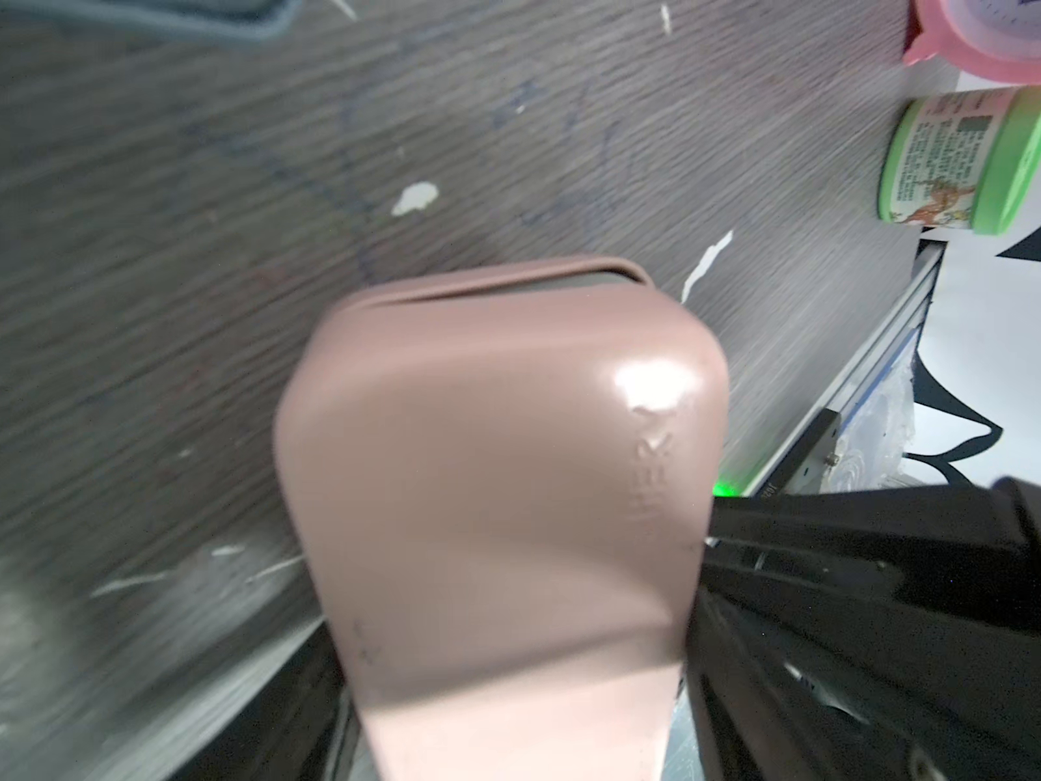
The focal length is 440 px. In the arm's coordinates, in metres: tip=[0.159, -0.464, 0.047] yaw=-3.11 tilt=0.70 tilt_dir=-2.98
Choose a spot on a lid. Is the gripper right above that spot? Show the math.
Lid: pixel (1024, 134)
Spot straight below the gripper: (449, 544)
Offset right in the picture ≈ 0.279 m
Offset up in the picture ≈ 0.103 m
Picture right, in the arm's axes = (cos(yaw), sin(yaw)) = (cos(-3.11), sin(-3.11)) = (-1.000, -0.032)
Picture up, in the arm's axes = (-sin(yaw), cos(yaw)) = (0.032, -1.000)
Move = offset right * picture right + offset up * picture up = 0.279 * (-1.000, -0.032) + 0.103 * (0.032, -1.000) = (-0.276, -0.112) m
Target = tip + move = (0.159, -0.464) + (-0.276, -0.112) = (-0.117, -0.576) m
Distance to move = sqrt((-0.276)^2 + (-0.112)^2) = 0.298 m
Lined up (within 0.02 m)? 0.298 >= 0.02, so no
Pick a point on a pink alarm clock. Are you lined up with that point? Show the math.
Pink alarm clock: pixel (1015, 41)
Spot straight below the gripper: (449, 544)
Offset right in the picture ≈ 0.266 m
Offset up in the picture ≈ 0.137 m
Picture right, in the arm's axes = (cos(yaw), sin(yaw)) = (cos(-3.11), sin(-3.11)) = (-1.000, -0.032)
Picture up, in the arm's axes = (-sin(yaw), cos(yaw)) = (0.032, -1.000)
Move = offset right * picture right + offset up * picture up = 0.266 * (-1.000, -0.032) + 0.137 * (0.032, -1.000) = (-0.262, -0.146) m
Target = tip + move = (0.159, -0.464) + (-0.262, -0.146) = (-0.103, -0.610) m
Distance to move = sqrt((-0.262)^2 + (-0.146)^2) = 0.300 m
Lined up (within 0.02 m)? 0.300 >= 0.02, so no
